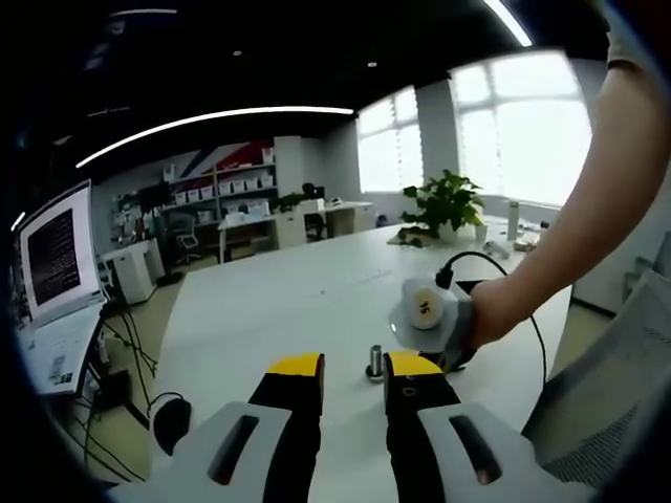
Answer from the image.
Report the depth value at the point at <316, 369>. Its depth is about 9.2 centimetres.
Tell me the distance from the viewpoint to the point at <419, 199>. 105.3 centimetres, roughly.
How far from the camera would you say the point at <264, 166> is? Looks like 500.7 centimetres.
